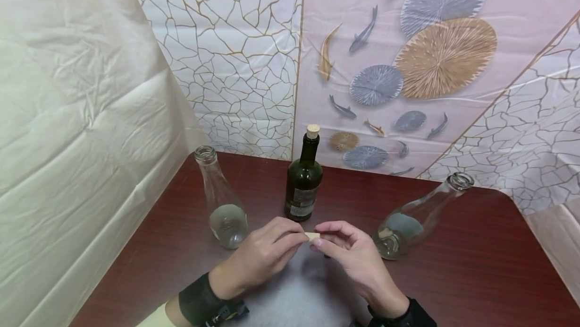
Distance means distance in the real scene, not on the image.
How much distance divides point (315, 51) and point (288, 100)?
0.141 meters

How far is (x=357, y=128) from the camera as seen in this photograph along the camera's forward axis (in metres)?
0.559

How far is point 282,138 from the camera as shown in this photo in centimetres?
64.9

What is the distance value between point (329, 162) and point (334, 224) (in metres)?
0.340

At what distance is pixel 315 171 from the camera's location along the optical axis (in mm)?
462

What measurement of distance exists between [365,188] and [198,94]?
0.540 metres

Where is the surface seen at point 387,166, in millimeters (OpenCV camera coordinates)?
(289, 10, 676)

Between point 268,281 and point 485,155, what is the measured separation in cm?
61.4

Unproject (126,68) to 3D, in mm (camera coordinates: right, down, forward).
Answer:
(-304, -195, 424)

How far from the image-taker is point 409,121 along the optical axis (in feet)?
1.703

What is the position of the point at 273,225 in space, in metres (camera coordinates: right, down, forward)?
(-0.026, 0.109, 0.362)

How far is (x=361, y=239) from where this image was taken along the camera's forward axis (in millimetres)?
365

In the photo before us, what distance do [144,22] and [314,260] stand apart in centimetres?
62.9

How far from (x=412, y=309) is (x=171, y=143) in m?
0.643

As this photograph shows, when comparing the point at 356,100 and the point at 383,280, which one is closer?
the point at 383,280

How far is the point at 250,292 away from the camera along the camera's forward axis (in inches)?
18.69

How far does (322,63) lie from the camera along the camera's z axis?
44.7cm

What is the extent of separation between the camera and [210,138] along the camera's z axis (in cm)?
70.9

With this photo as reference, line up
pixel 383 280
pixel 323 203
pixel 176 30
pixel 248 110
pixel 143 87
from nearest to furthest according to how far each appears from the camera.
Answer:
pixel 383 280 < pixel 176 30 < pixel 143 87 < pixel 248 110 < pixel 323 203

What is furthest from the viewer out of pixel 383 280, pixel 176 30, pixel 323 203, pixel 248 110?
pixel 323 203

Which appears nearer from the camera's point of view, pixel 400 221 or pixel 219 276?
pixel 219 276

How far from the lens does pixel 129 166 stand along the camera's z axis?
0.473 m

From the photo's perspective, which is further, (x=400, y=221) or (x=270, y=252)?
(x=400, y=221)
